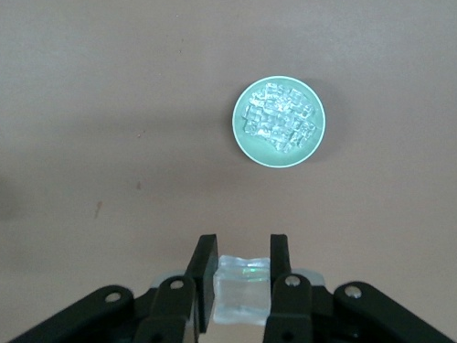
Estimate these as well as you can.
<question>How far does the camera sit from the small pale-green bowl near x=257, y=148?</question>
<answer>21.4 inches</answer>
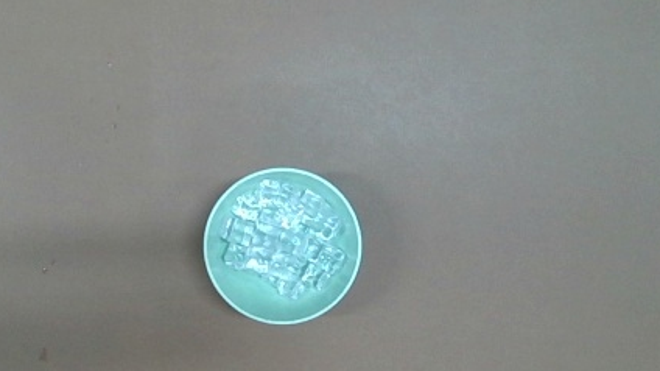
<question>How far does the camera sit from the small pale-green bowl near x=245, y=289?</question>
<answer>21.4 inches</answer>
